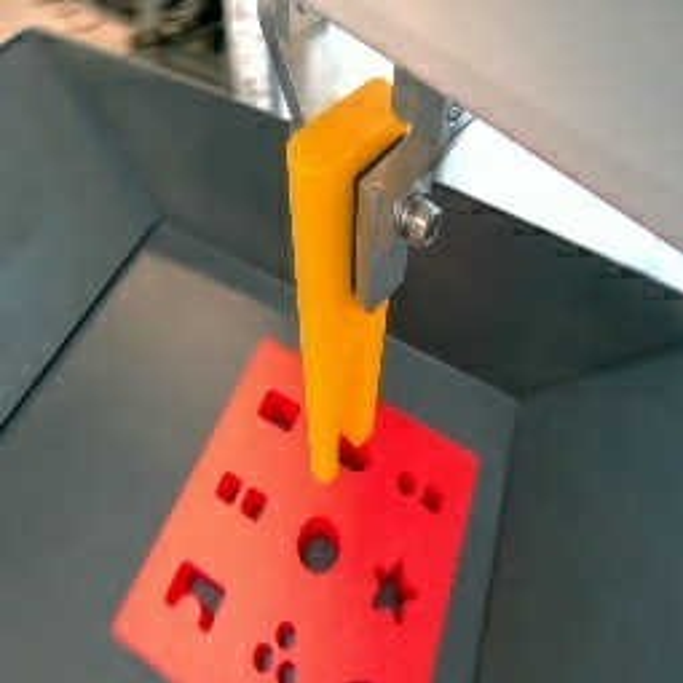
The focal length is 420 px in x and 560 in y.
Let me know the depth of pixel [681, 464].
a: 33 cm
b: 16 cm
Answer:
a: 33 cm
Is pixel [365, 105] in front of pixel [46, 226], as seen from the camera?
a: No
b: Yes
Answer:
b: Yes
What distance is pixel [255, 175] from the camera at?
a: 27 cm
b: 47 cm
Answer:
b: 47 cm
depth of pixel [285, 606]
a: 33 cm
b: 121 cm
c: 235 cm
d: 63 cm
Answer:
a: 33 cm
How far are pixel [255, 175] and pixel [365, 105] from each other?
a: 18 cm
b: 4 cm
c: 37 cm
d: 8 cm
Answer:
c: 37 cm
